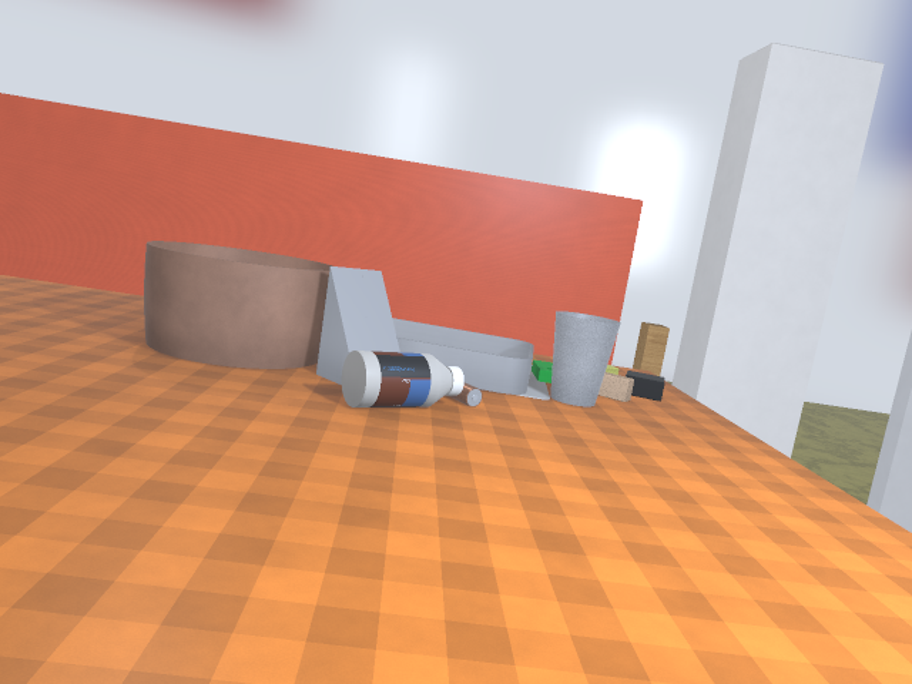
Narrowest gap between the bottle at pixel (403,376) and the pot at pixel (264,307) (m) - 0.109 m
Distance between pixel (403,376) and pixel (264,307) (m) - 0.181 m
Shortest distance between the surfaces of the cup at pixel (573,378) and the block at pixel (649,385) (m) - 0.102 m
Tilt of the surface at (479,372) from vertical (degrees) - 0 deg
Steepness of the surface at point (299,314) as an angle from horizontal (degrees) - 86 deg
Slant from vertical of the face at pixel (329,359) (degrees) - 0 deg
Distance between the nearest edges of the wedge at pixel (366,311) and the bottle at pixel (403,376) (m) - 0.031 m
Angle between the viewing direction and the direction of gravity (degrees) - 81 deg
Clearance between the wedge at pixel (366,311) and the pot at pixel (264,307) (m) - 0.017 m
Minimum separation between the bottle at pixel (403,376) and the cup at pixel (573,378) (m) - 0.154 m
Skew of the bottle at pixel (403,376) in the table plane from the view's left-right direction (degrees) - 33 deg
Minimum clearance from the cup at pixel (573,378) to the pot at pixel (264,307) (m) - 0.261 m
